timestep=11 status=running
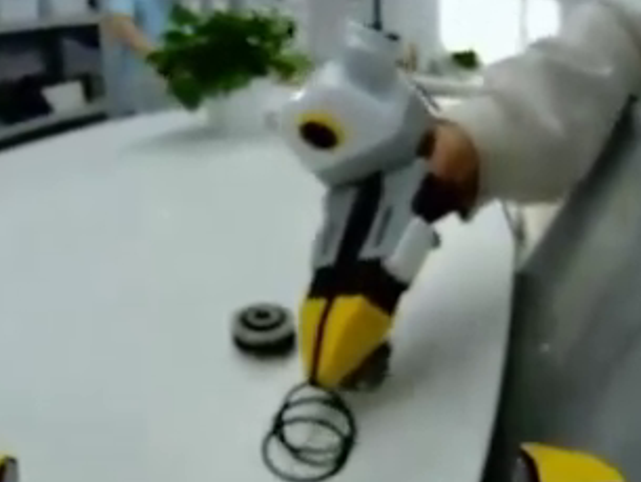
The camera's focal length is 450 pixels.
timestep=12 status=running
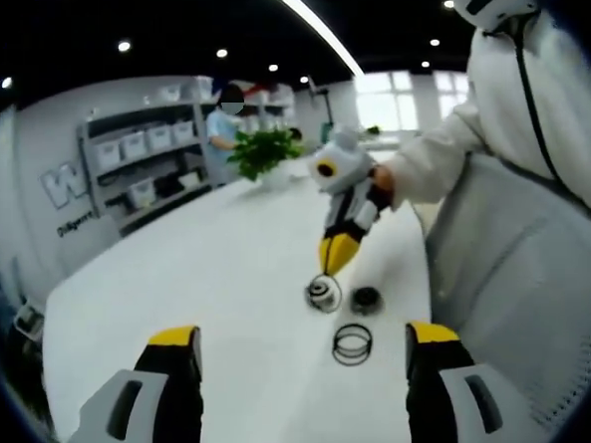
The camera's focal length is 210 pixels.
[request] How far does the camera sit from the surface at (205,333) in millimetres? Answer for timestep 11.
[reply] Roughly 298 mm
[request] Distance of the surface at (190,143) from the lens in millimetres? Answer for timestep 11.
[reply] Roughly 893 mm
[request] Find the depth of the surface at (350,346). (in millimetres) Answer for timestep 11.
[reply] Roughly 221 mm
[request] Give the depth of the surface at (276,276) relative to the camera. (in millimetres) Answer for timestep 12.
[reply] Roughly 358 mm
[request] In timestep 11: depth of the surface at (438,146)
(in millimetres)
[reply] Roughly 265 mm
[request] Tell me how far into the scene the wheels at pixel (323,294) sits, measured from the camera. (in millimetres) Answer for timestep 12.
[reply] Roughly 270 mm
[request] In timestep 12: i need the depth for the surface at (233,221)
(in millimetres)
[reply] Roughly 673 mm
